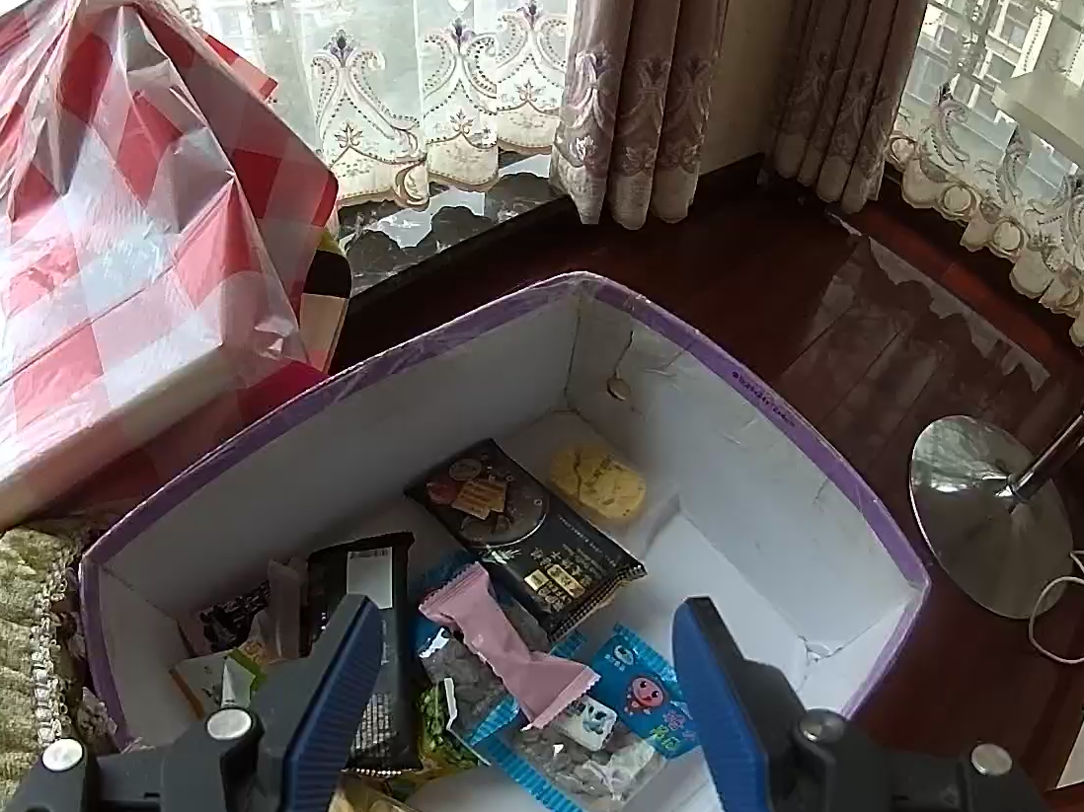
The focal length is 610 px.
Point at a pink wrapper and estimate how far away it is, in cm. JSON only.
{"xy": [544, 681], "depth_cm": 26.7}
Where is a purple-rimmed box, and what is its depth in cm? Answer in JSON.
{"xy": [757, 516], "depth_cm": 31.4}
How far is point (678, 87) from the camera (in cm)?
92.2
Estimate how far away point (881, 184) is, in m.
1.328
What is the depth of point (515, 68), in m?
1.006
